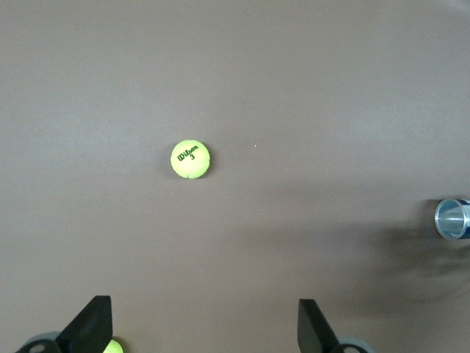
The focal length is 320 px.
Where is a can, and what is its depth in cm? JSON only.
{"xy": [460, 217], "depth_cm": 56.5}
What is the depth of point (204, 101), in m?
0.589
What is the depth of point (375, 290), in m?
0.637
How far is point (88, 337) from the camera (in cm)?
12.8
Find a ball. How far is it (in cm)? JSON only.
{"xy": [191, 156], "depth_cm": 54.2}
